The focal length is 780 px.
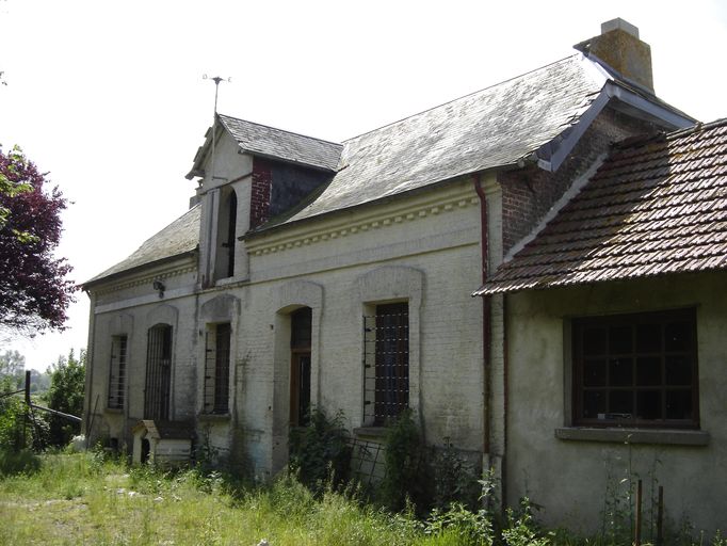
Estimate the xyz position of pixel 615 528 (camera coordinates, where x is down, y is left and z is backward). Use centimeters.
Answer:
(268, -265, -818)

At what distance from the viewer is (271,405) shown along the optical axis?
14023mm

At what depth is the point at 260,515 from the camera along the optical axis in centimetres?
1019

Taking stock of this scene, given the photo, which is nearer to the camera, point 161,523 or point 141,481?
point 161,523

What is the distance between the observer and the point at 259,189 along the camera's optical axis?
15367 mm

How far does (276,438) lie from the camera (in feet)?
45.6

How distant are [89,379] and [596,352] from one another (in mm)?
16527

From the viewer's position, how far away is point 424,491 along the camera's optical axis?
1048cm

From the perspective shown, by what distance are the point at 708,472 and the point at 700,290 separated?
1873 millimetres

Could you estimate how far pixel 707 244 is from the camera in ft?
25.8

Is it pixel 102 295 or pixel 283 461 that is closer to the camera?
pixel 283 461

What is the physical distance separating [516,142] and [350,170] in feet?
16.6

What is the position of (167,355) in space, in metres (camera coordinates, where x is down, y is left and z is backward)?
(1.96, 4.65, -18.52)

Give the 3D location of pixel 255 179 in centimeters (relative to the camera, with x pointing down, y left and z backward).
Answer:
(-184, 214, -1538)

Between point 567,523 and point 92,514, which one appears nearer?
point 567,523

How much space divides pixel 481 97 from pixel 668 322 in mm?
6826

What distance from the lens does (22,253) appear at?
68.2ft

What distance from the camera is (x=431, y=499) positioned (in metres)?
10.4

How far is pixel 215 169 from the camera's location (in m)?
16.6

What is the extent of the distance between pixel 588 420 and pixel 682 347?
1419mm

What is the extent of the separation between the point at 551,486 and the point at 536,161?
4009 millimetres

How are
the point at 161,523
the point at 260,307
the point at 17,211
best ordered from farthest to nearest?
the point at 17,211
the point at 260,307
the point at 161,523

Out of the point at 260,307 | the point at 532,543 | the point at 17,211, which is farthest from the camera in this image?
the point at 17,211
